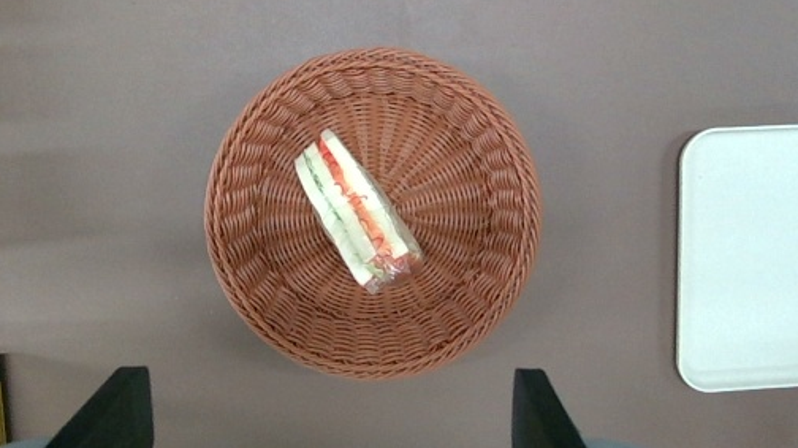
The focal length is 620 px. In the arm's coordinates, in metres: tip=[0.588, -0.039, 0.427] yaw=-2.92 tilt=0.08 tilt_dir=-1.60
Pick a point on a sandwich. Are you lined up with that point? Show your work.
Sandwich: pixel (355, 206)
Where the gripper would land: (356, 211)
Error right in the image ~ -0.001 m
Error up in the image ~ 0.004 m
Image right, in the arm's axes = (cos(yaw), sin(yaw)) = (cos(-2.92), sin(-2.92)) = (-0.976, -0.220)
Image up, in the arm's axes = (-sin(yaw), cos(yaw)) = (0.220, -0.976)
Move = error right * image right + error up * image up = -0.001 * (-0.976, -0.220) + 0.004 * (0.220, -0.976) = (0.002, -0.004) m
Target = tip + move = (0.588, -0.039) + (0.002, -0.004) = (0.590, -0.043) m
Distance to move = sqrt(0.002**2 + (-0.004)**2) = 0.004 m
Lined up (within 0.02 m)? 0.004 < 0.02, so yes
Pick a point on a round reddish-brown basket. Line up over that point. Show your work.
Round reddish-brown basket: pixel (252, 266)
Where the gripper would land: (356, 211)
Error right in the image ~ -0.098 m
Error up in the image ~ -0.059 m
Image right, in the arm's axes = (cos(yaw), sin(yaw)) = (cos(-2.92), sin(-2.92)) = (-0.976, -0.220)
Image up, in the arm's axes = (-sin(yaw), cos(yaw)) = (0.220, -0.976)
Move = error right * image right + error up * image up = -0.098 * (-0.976, -0.220) + (-0.059) * (0.220, -0.976) = (0.083, 0.079) m
Target = tip + move = (0.588, -0.039) + (0.083, 0.079) = (0.671, 0.040) m
Distance to move = sqrt(0.083**2 + 0.079**2) = 0.115 m
Lined up before the move (within 0.02 m)? 0.115 >= 0.02, so no
